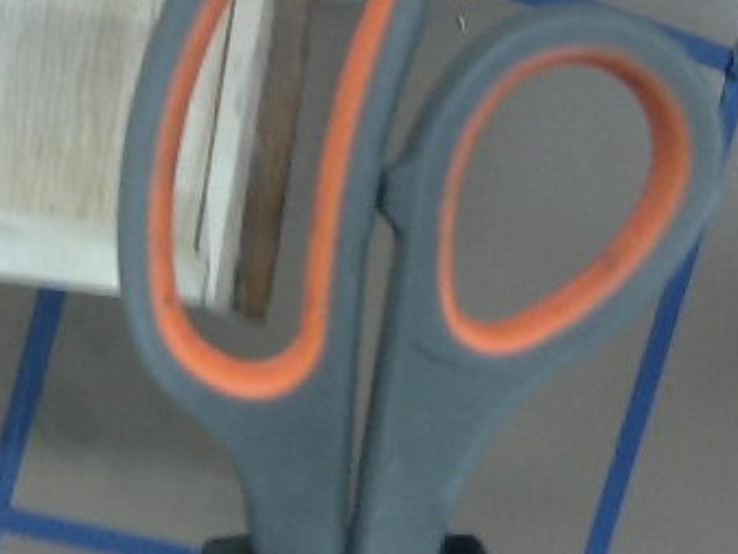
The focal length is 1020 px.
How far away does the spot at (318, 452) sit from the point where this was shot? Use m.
Estimated at 0.141 meters.
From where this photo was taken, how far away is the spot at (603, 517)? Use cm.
Its depth is about 43.2 centimeters.
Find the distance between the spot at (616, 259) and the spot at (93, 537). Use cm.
29.5 centimeters or so.
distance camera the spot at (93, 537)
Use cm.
Roughly 38.3 centimeters from the viewpoint.
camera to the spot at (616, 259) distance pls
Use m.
Maybe 0.144 meters.
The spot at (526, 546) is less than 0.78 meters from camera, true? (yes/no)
Yes.
